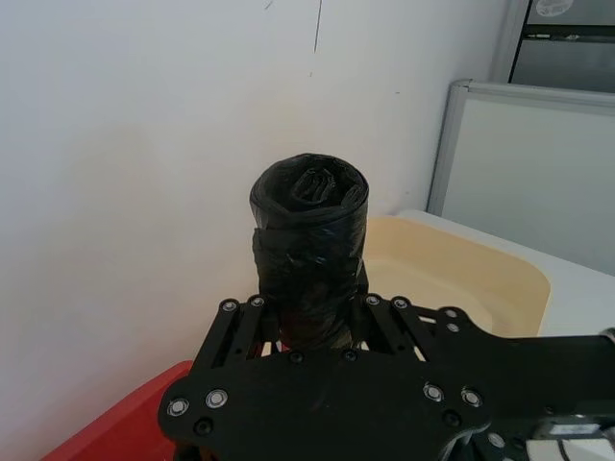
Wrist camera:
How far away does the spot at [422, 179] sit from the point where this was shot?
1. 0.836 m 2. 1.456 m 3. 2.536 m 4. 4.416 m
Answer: 1
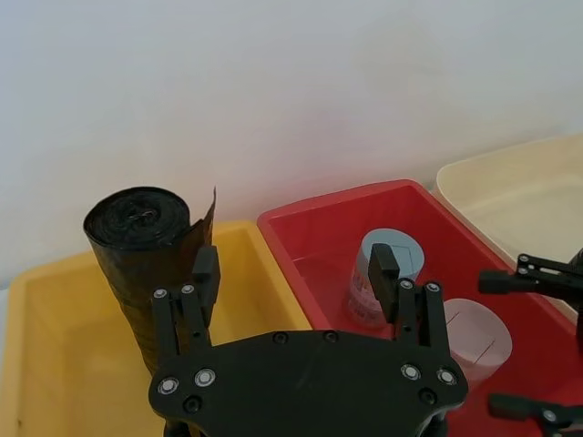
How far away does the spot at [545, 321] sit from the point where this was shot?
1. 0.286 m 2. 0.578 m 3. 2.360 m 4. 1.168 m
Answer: 1
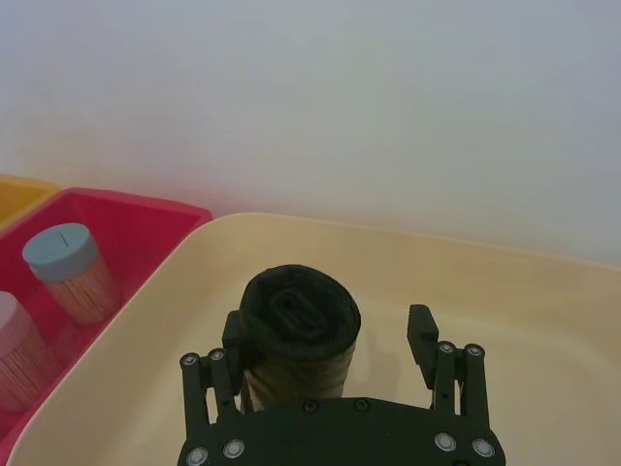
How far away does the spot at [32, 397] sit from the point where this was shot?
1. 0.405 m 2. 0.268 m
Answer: 2
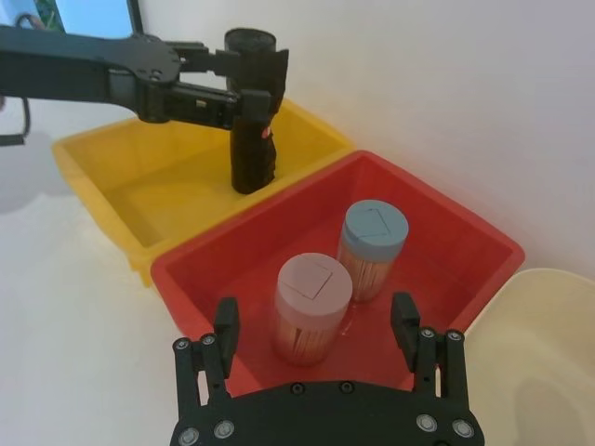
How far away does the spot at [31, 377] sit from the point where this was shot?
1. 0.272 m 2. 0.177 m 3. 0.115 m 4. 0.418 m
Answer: 1
